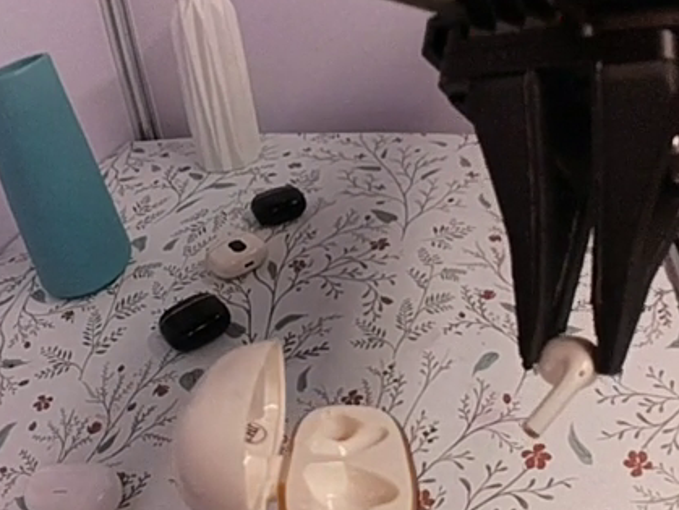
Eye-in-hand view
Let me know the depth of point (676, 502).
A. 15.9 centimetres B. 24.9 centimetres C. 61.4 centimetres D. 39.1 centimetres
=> B
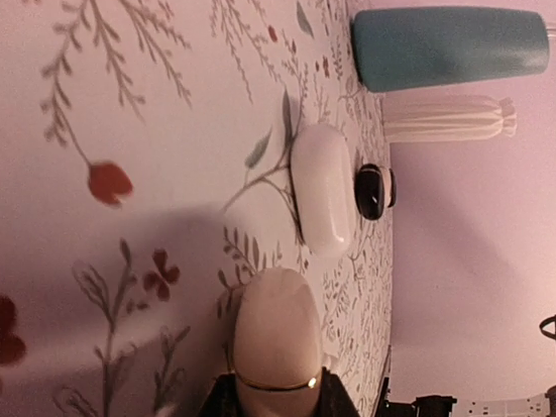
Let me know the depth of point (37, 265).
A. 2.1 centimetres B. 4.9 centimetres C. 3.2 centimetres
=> B
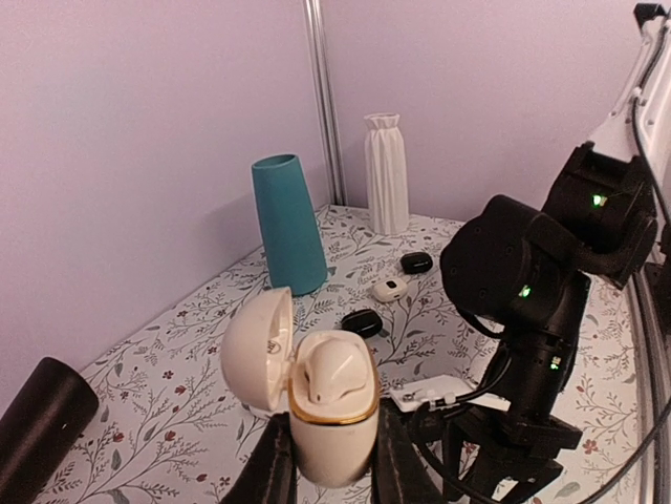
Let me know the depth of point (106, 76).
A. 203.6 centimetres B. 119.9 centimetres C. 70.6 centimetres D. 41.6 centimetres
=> D
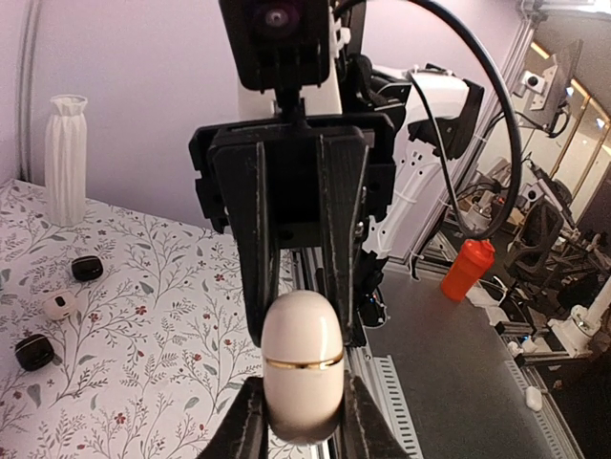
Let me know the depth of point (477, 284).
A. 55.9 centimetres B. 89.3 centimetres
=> B
